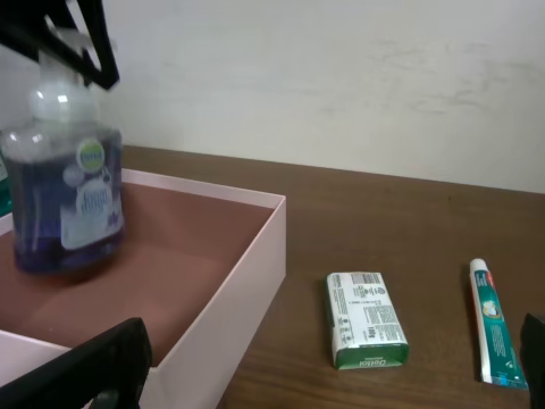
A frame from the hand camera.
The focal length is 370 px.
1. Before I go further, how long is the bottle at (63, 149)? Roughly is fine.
About 0.15m, I think.
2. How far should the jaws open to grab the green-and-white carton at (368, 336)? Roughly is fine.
0.05m
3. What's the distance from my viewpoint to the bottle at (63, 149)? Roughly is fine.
Roughly 0.25m from the viewpoint.
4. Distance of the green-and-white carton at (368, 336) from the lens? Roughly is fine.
Somewhere near 0.28m.
